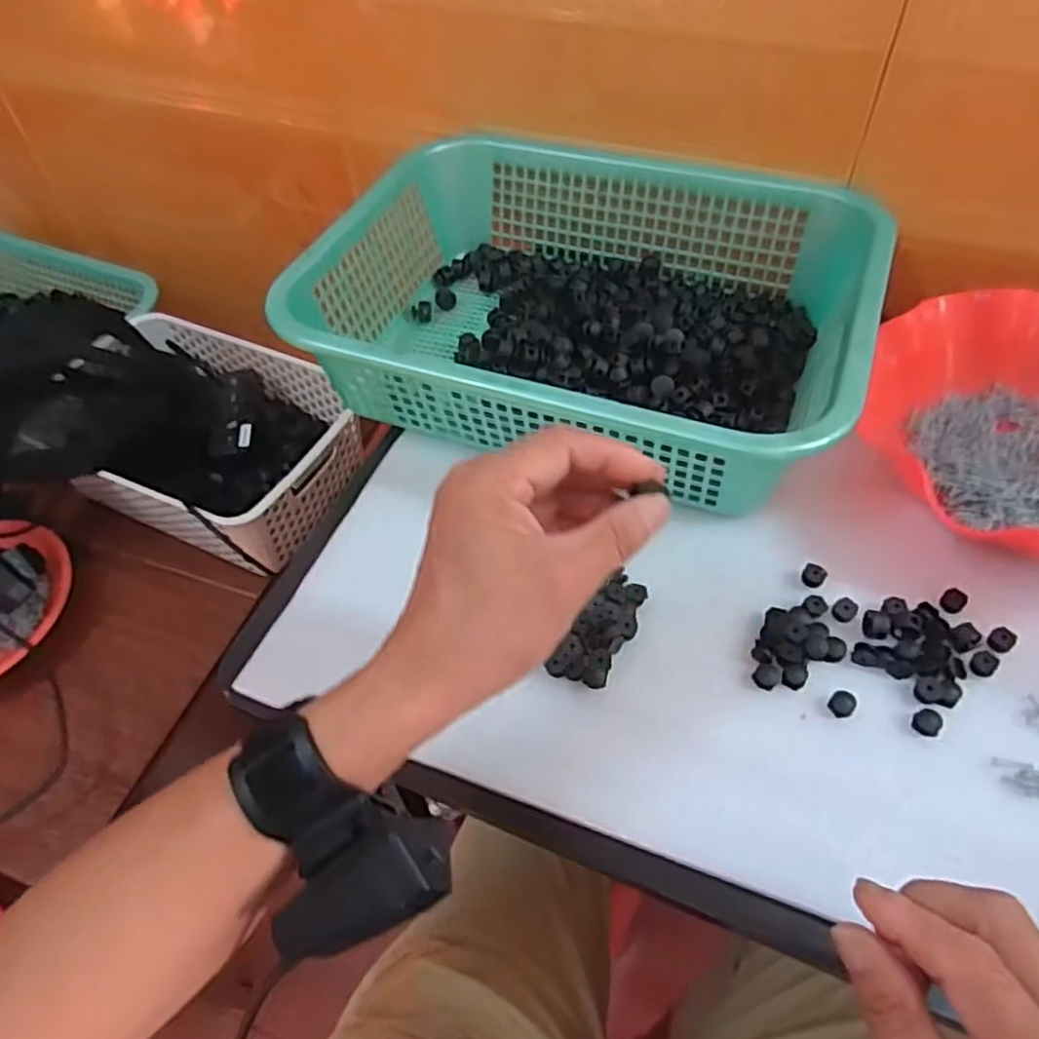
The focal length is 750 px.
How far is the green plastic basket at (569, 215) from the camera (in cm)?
56.2
